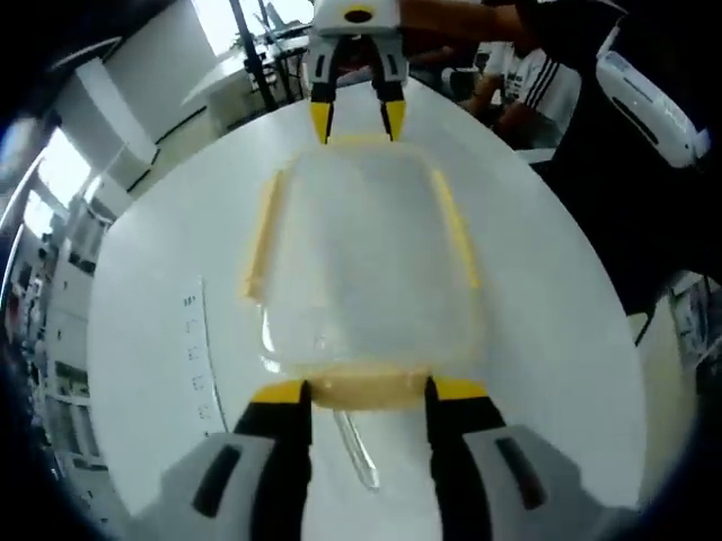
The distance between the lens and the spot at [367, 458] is 188 mm.
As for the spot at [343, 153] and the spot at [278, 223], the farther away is the spot at [343, 153].
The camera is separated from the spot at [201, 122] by 2549 mm.
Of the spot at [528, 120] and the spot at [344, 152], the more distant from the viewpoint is the spot at [528, 120].
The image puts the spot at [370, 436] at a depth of 198 mm.
